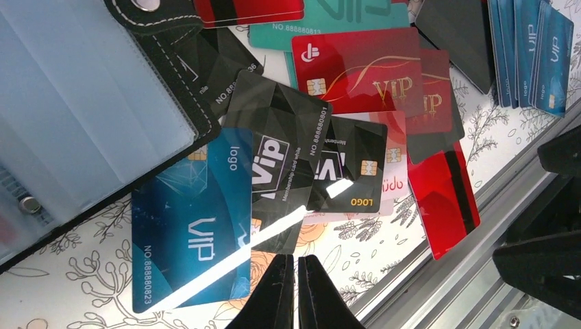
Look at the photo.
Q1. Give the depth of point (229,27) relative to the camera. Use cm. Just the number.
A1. 14.1

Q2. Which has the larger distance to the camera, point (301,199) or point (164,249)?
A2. point (301,199)

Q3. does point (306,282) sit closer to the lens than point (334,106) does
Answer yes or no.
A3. Yes.

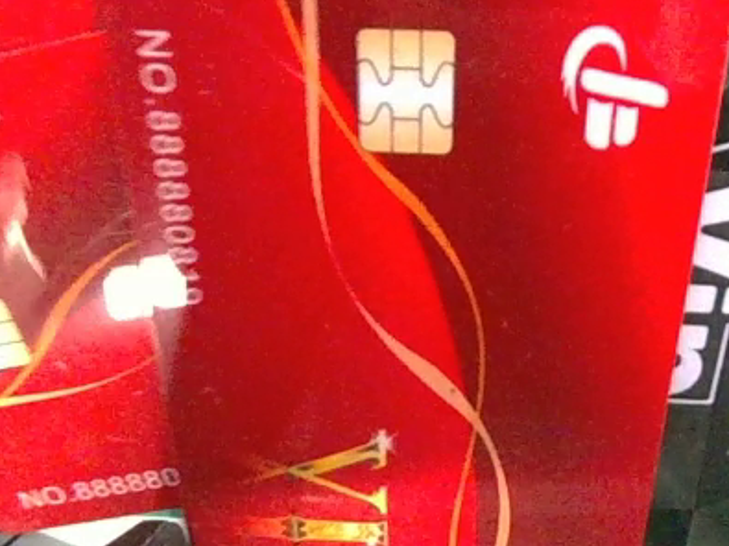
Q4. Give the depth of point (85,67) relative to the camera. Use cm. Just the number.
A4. 7.7

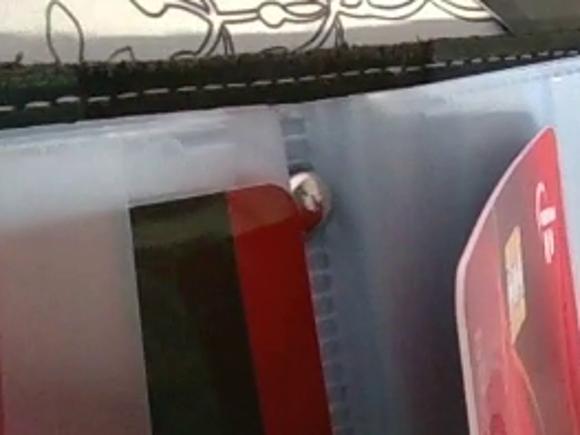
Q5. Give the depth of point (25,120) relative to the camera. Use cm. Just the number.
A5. 8.5

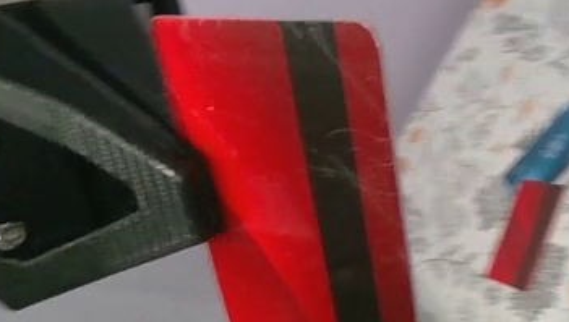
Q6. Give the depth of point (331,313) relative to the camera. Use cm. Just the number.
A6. 11.1

